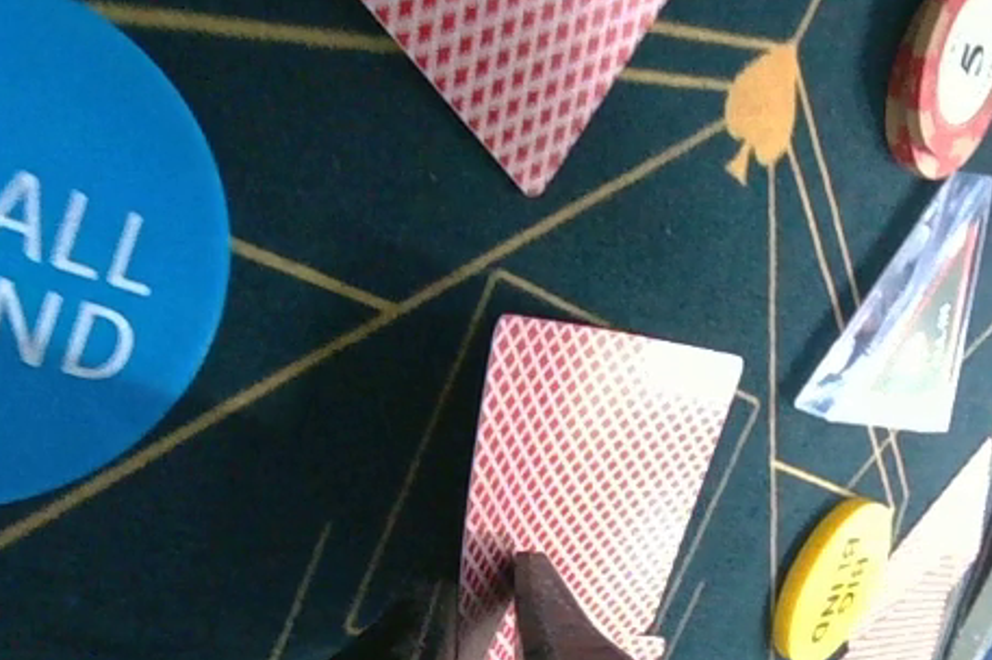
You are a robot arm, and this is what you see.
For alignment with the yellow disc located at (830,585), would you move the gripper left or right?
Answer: Right
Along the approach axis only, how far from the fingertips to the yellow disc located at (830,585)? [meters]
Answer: Approximately 0.050 m
